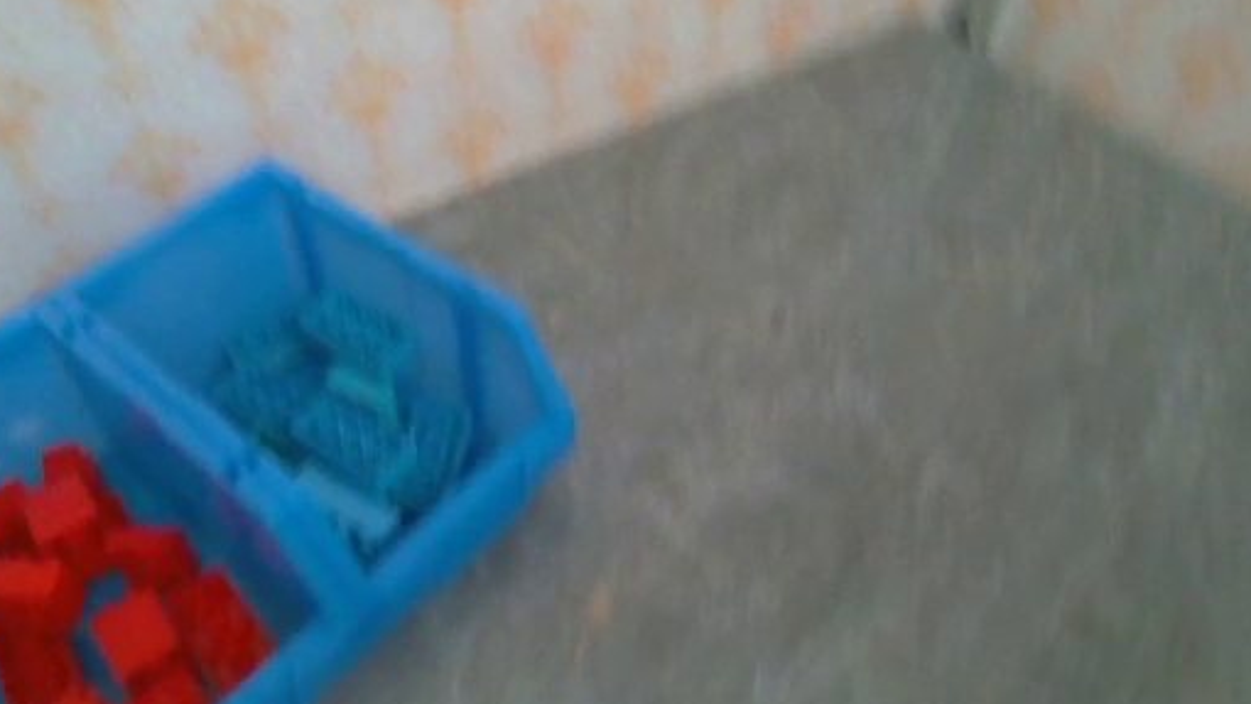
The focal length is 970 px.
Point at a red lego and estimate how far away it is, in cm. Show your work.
Location: (1, 592)
Edges: (2, 630), (4, 561)
Size in pixels = sqrt((4 - 2)^2 + (630 - 561)^2) = 69 px
Real size ≈ 3.4 cm
Distance from the camera = focal length * real size / size in pixels = 970 * 3.4 / 69 = 47.8 cm
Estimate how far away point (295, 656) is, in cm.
42.6
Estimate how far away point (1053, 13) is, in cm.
80.3
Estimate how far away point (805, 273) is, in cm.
64.4
